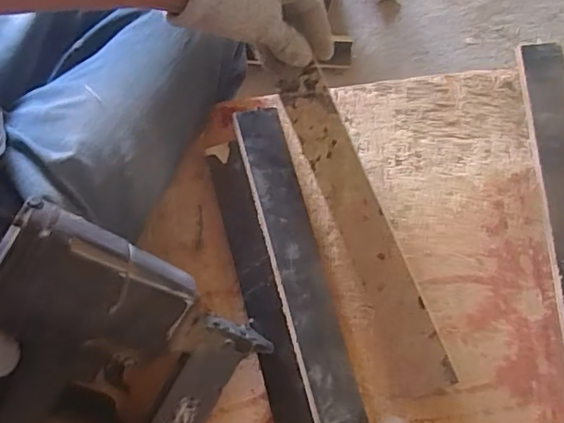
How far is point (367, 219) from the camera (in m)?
0.479
